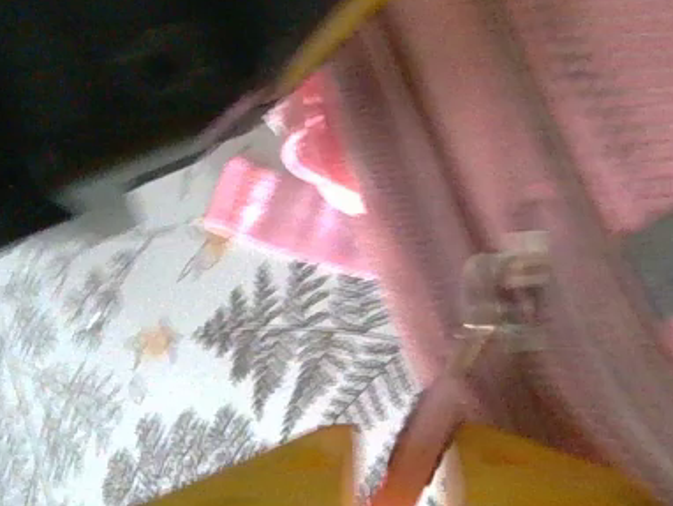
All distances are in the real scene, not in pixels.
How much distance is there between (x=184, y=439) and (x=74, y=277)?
90 mm

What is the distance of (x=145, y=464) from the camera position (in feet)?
0.754

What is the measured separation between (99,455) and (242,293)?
7.4 centimetres

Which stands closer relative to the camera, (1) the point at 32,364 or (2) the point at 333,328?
(2) the point at 333,328

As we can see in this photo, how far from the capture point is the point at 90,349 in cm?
26.0

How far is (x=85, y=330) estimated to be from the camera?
0.264 metres

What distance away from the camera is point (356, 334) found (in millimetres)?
201

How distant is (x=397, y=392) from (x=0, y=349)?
18.0cm

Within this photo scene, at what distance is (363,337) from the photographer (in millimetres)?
199

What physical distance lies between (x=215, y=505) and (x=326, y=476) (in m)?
0.012

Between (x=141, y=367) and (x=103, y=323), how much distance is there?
29 mm

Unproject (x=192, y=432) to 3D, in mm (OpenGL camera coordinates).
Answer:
(-44, -56, -223)

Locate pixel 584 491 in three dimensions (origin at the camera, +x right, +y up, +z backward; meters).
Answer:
(0.026, -0.025, -0.072)

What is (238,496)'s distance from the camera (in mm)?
76

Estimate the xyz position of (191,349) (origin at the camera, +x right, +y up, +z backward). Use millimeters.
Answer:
(-47, -31, -233)

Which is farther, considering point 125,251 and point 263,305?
point 125,251

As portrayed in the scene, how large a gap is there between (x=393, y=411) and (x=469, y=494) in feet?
0.381

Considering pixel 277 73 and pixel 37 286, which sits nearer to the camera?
pixel 277 73

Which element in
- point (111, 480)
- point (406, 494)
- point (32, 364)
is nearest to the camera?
point (406, 494)

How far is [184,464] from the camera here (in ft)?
0.727

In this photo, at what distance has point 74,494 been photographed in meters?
0.243

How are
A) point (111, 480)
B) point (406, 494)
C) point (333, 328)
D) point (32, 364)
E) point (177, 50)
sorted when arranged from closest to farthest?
point (177, 50) < point (406, 494) < point (333, 328) < point (111, 480) < point (32, 364)

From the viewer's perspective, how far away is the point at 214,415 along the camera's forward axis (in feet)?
0.724
